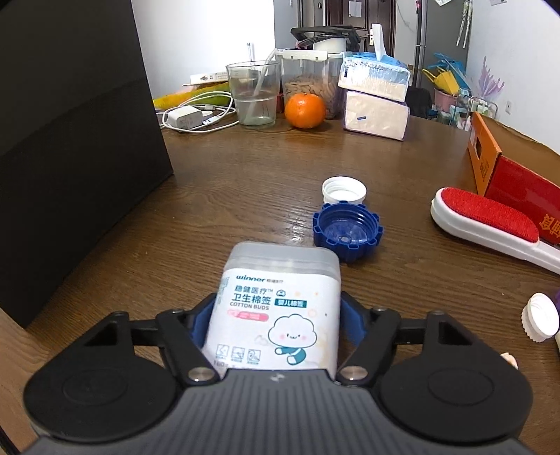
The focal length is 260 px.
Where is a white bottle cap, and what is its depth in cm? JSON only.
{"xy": [337, 188], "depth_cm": 23.9}
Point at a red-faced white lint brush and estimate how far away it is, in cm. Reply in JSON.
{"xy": [471, 217], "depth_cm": 18.4}
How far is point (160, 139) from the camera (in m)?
0.266
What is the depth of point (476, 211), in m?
0.187
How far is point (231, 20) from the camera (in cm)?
198.1
